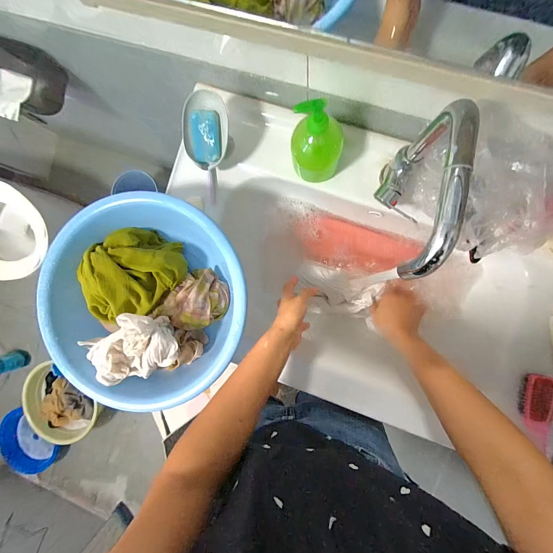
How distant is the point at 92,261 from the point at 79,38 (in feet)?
1.42

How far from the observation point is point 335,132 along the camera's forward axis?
38.7 cm

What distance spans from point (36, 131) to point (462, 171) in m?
1.62

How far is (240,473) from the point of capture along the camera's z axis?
282 mm

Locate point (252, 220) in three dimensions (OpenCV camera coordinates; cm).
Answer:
(-5.0, -11.6, 55.6)

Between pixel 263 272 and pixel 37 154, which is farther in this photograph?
pixel 37 154

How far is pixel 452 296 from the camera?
0.52 m

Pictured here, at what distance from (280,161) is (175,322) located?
1.176ft

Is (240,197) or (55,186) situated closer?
(240,197)

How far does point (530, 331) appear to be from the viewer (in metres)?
0.46

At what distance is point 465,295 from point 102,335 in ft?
2.23

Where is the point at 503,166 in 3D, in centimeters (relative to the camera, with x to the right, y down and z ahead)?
(30.1, -14.6, 35.2)

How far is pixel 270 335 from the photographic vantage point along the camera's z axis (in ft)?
1.29

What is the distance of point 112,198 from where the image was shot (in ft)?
1.39

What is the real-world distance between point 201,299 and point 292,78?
37.9 cm

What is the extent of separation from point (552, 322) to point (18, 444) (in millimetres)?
2003

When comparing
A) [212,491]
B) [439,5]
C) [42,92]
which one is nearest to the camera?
[212,491]

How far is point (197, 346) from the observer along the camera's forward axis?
469mm

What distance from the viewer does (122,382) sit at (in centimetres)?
44.9

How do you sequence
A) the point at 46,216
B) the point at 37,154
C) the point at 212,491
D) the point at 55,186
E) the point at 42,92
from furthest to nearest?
1. the point at 55,186
2. the point at 37,154
3. the point at 46,216
4. the point at 42,92
5. the point at 212,491

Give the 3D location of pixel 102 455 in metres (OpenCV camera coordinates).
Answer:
(-0.874, 0.902, 1.339)

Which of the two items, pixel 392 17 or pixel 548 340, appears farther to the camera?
pixel 548 340

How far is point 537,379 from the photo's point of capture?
423 mm
